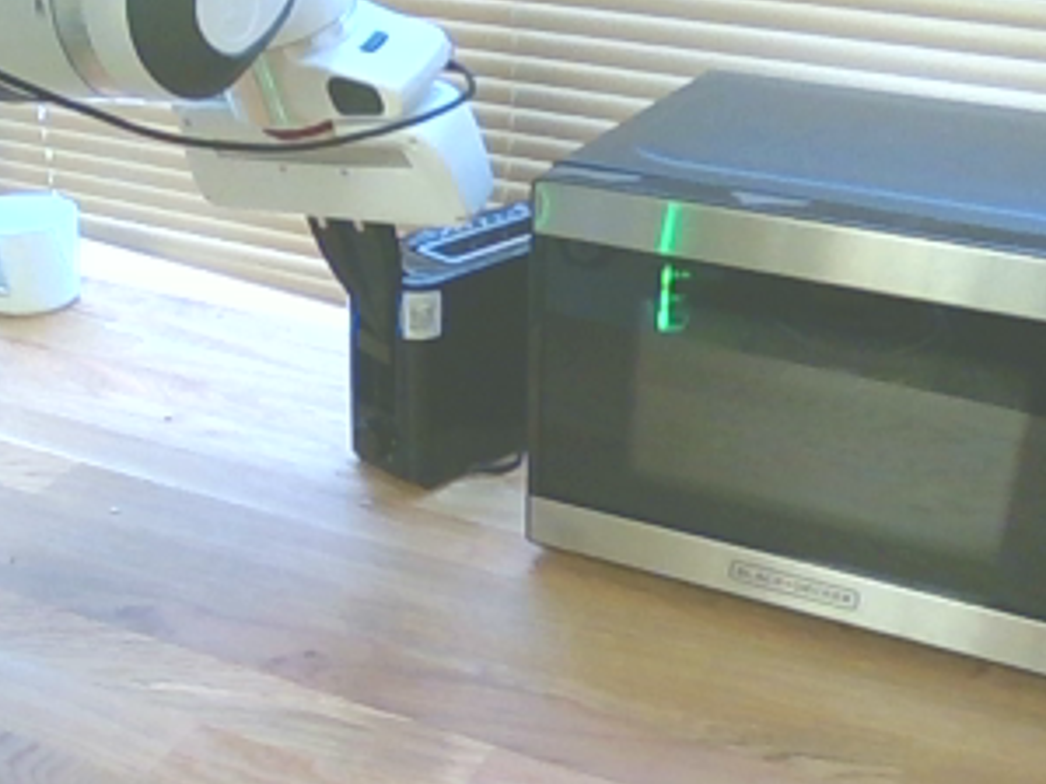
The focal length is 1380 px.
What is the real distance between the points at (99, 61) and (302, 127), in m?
0.150
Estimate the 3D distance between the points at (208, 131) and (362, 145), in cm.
10.8
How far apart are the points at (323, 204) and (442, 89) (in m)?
0.115
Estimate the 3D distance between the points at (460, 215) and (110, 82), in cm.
20.9
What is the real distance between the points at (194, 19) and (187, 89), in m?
0.035
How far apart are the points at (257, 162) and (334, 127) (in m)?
0.075
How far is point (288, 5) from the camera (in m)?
0.676
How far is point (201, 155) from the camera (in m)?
0.845
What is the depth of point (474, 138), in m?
0.768
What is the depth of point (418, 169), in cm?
77.4
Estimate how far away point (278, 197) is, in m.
0.842
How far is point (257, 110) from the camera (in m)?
0.758
